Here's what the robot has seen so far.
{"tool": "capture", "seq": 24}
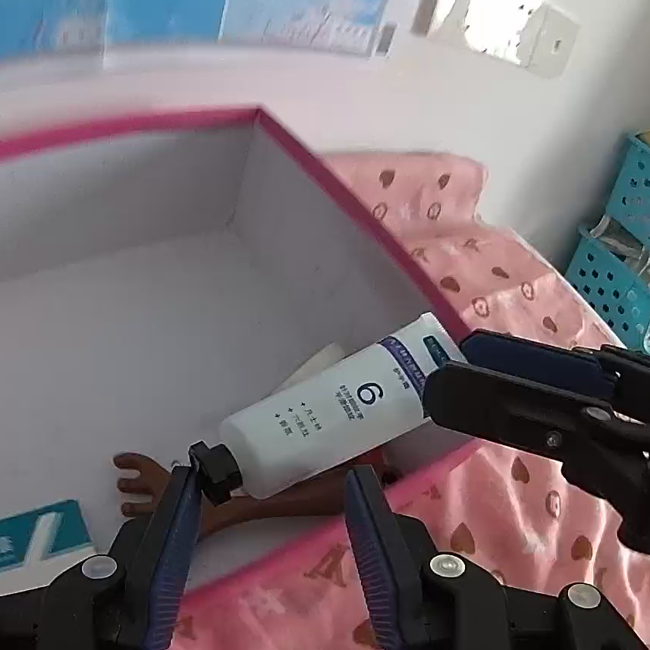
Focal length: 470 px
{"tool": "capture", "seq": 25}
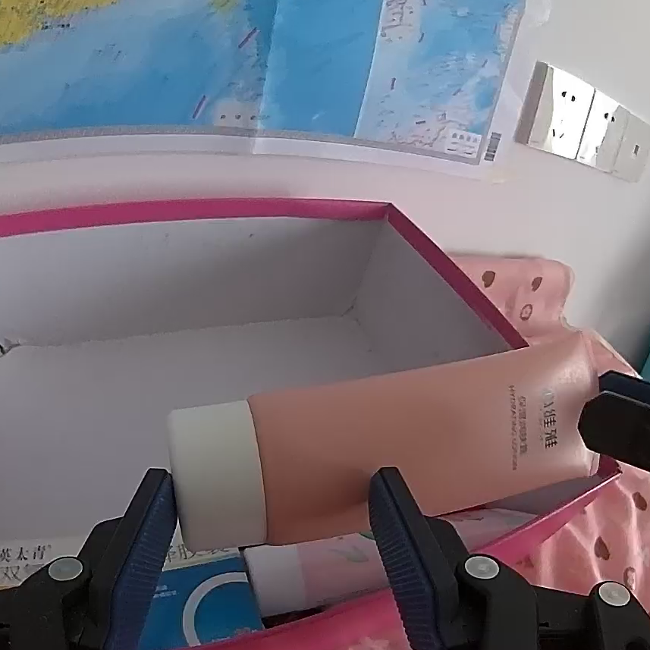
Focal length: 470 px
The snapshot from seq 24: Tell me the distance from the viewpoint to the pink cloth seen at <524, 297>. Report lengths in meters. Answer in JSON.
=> {"value_m": 0.393}
